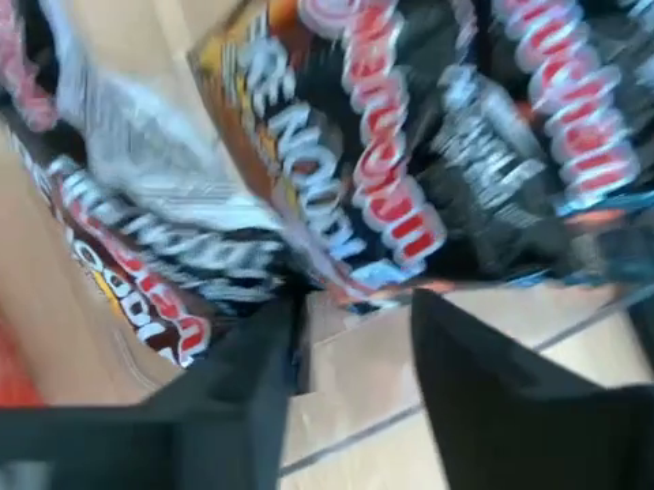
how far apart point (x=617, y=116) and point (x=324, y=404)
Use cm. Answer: Around 15.8 cm.
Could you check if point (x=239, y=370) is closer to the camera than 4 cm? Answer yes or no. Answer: No.
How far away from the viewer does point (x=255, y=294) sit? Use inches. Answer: Around 4.6 in.
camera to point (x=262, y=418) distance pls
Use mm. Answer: Around 68 mm.
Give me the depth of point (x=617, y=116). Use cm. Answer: Around 11.0 cm.
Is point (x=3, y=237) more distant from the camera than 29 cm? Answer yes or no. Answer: No.
